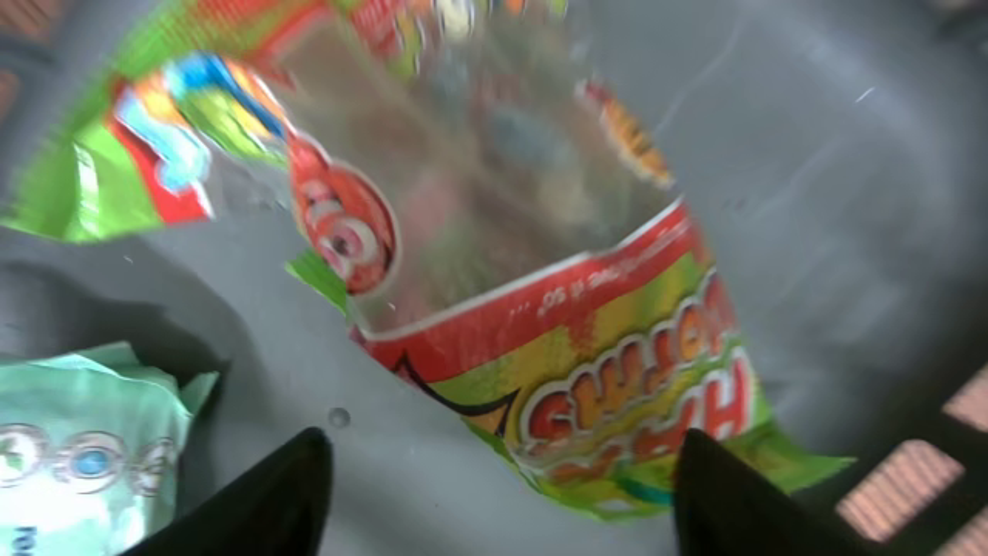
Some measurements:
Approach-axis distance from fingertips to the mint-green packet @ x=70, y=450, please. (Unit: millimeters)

19 mm

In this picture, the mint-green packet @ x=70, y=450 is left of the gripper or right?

left

